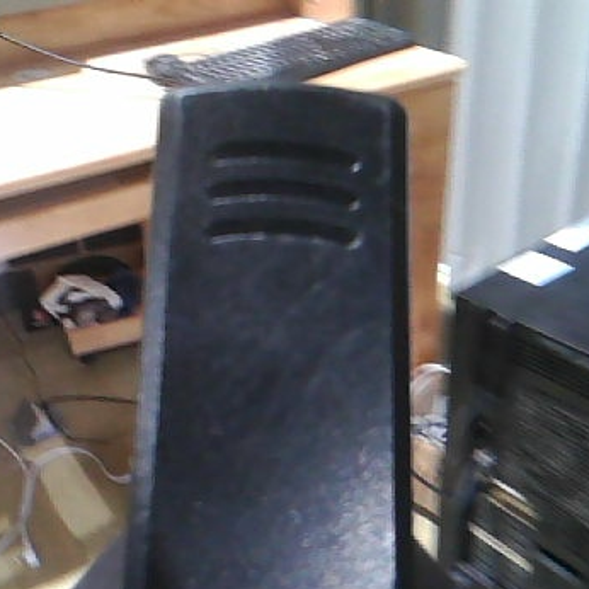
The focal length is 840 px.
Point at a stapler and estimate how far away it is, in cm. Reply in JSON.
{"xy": [273, 341], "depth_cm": 10.6}
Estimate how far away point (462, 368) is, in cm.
111.0
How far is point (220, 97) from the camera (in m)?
0.117
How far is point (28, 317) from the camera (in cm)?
218.6
